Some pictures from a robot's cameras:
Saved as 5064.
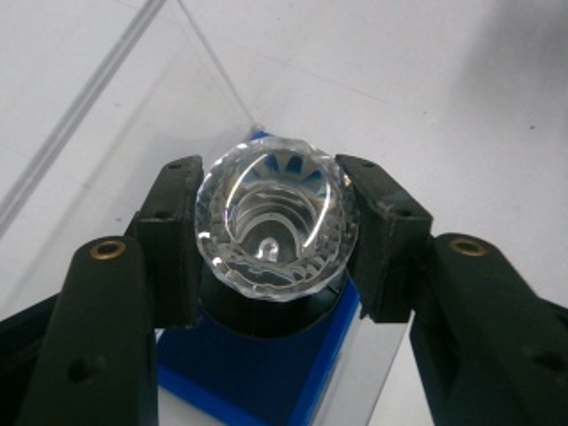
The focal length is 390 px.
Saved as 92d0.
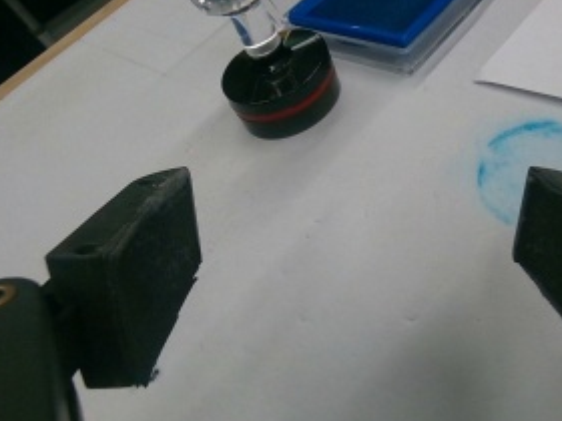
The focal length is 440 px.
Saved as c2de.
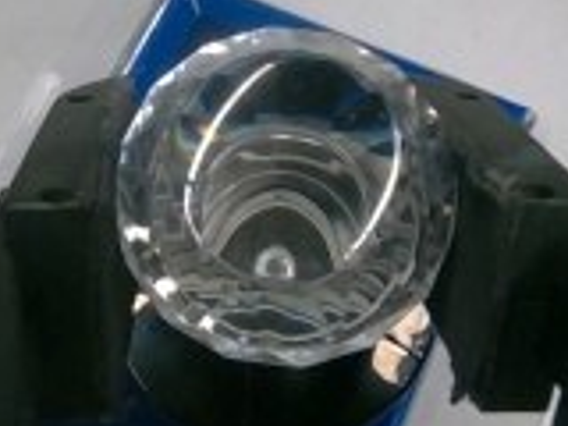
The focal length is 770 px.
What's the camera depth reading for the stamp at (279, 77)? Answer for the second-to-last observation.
0.194m.

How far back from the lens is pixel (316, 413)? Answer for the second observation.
Around 0.124m.

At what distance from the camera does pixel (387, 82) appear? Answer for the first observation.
About 0.235m from the camera.

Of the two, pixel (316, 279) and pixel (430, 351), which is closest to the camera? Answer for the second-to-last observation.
I'd say pixel (430, 351).

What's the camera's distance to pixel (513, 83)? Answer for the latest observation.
Close to 0.188m.

